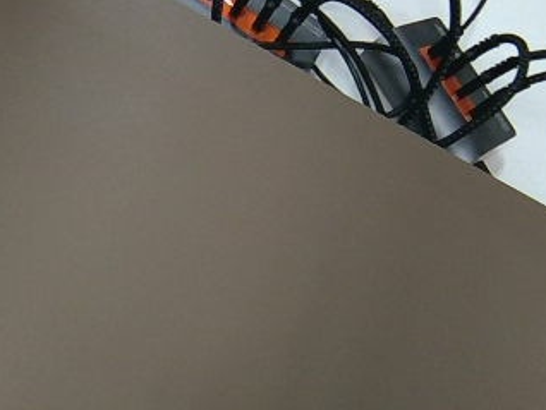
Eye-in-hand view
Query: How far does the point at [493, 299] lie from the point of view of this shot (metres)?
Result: 0.387m
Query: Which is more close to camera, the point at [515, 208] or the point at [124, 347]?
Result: The point at [124, 347]
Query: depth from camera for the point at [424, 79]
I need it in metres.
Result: 0.473m
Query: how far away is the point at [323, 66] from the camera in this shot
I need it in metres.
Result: 0.460m
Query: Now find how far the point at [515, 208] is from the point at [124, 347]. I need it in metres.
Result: 0.211m
